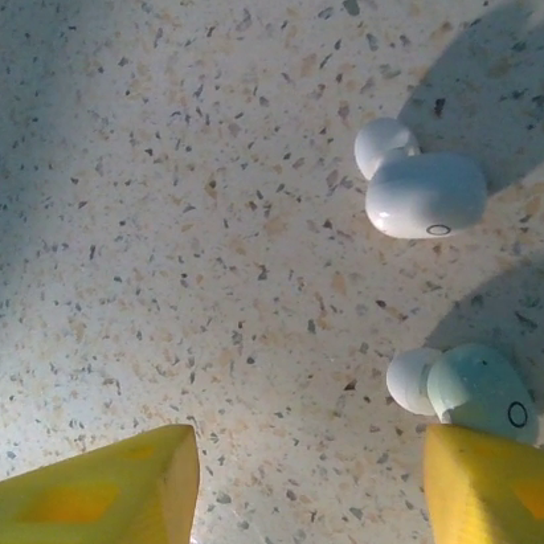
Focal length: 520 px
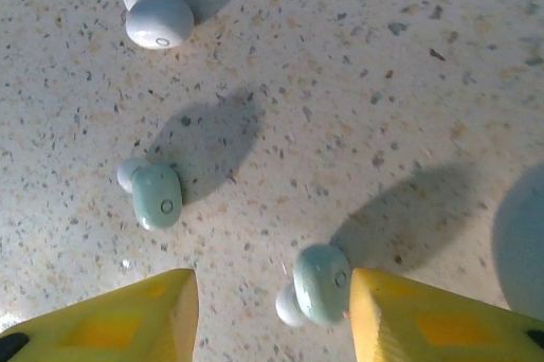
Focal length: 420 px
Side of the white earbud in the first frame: right.
